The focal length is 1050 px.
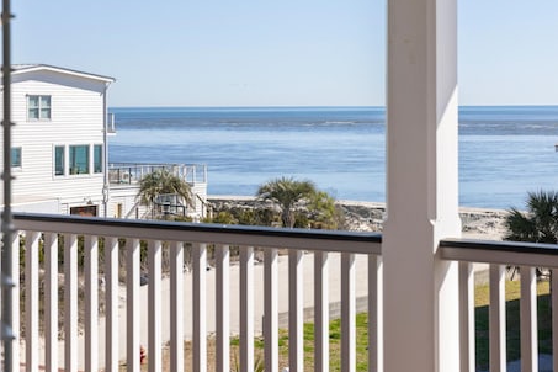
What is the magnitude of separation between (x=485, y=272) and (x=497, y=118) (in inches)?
523

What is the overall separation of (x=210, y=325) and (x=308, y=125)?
1823cm

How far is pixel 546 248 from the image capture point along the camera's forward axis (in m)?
3.07

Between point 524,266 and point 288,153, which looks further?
point 288,153

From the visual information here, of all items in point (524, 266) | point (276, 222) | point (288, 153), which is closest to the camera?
point (524, 266)

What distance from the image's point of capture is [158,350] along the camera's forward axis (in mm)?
3828

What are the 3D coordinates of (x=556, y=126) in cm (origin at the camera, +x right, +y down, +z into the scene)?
(799, -172, 3037)

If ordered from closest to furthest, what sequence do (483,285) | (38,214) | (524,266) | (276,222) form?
(524,266) < (38,214) < (483,285) < (276,222)

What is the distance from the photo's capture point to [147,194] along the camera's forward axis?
85.3 feet

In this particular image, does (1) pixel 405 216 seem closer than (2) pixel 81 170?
Yes

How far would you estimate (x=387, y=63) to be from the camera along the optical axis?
3.29m

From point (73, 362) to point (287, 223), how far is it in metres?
17.0

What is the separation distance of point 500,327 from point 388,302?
1.15 ft

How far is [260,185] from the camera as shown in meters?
29.9

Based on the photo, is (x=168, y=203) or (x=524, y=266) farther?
(x=168, y=203)

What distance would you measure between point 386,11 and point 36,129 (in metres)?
22.5

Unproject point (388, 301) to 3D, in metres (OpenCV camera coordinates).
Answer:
(0.34, 0.36, 3.31)

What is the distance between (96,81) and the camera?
3062 centimetres

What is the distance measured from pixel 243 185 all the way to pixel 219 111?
4451mm

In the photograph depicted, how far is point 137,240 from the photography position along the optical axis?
12.5 ft

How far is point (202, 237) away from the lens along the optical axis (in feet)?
12.0

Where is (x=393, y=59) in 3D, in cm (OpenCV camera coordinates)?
(35, -39, 326)

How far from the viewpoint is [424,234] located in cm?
325
